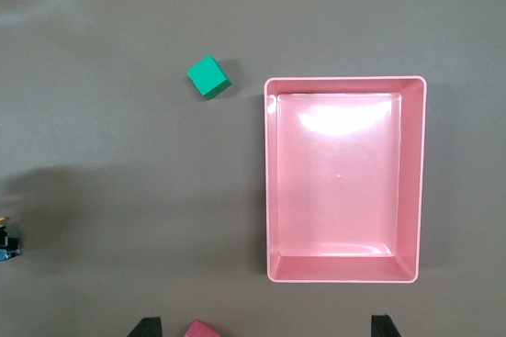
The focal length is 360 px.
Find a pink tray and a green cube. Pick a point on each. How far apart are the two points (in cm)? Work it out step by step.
Pink tray: pixel (344, 137), depth ≈ 63.8 cm
Green cube: pixel (208, 75), depth ≈ 58.9 cm
Offset in the image plane ≈ 25.3 cm
Depth offset = 63.8 - 58.9 = 4.9 cm
Total distance = sqrt(offset in the image plane^2 + depth offset^2) = sqrt(25.3^2 + 4.9^2) = 25.8 cm
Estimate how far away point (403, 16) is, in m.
0.603
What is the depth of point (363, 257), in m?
0.666
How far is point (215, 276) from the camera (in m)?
0.692
